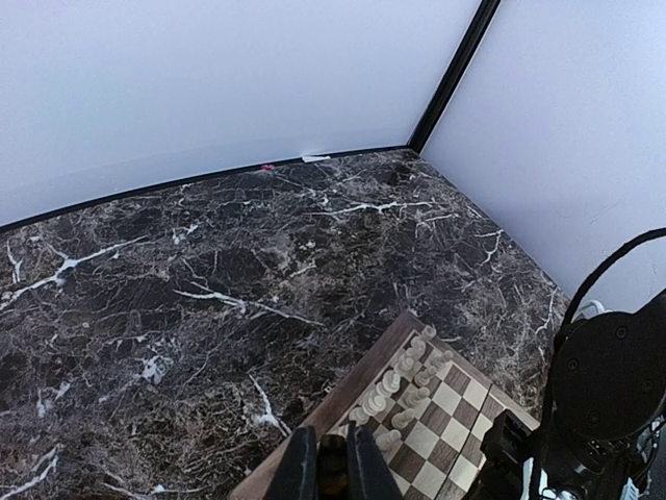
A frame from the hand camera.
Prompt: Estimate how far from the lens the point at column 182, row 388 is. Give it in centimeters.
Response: roughly 29.6 cm

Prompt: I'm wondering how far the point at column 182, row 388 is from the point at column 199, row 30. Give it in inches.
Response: roughly 15.8 in

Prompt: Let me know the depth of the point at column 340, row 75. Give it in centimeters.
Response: roughly 57.0 cm

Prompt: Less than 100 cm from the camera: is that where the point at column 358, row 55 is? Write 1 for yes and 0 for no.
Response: 1

